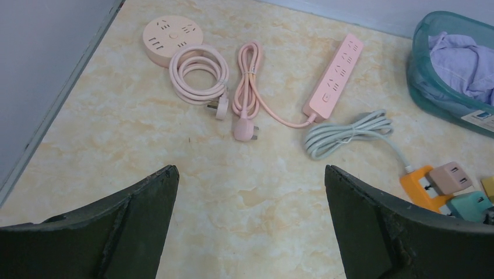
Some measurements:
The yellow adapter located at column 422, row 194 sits thirty-eight centimetres from the gripper's fingertips.
